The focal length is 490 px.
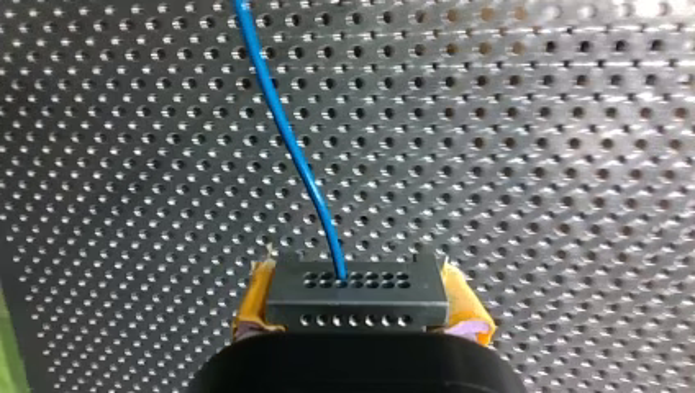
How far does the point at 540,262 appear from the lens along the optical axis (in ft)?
1.167

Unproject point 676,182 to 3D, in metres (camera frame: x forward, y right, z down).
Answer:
(0.320, 0.211, -0.018)

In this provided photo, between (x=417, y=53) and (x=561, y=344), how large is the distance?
24.2cm

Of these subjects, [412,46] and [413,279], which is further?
[412,46]

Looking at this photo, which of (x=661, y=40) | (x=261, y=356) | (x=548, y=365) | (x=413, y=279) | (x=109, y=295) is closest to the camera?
(x=261, y=356)

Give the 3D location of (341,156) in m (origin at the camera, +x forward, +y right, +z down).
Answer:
(0.353, -0.006, -0.039)

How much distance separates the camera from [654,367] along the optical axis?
1.216ft

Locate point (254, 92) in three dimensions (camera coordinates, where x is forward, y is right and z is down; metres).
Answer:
(0.345, -0.066, -0.082)

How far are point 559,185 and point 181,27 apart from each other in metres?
0.278

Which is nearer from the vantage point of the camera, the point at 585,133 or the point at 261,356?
the point at 261,356

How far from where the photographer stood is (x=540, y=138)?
1.074ft

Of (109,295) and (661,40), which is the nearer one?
(661,40)

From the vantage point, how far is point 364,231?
0.370 meters

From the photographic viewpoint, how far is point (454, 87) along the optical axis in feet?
1.054

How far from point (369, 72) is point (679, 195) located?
0.218m

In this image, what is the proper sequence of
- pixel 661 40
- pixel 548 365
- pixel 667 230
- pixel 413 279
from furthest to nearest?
1. pixel 548 365
2. pixel 667 230
3. pixel 661 40
4. pixel 413 279

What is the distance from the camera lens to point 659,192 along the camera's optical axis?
0.324m

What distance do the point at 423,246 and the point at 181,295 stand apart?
8.32 inches

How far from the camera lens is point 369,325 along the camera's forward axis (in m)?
0.111

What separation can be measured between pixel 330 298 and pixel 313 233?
26.8 centimetres

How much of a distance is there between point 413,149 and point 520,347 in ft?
0.590

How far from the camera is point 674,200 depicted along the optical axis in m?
0.324

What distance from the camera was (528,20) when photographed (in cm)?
30.0
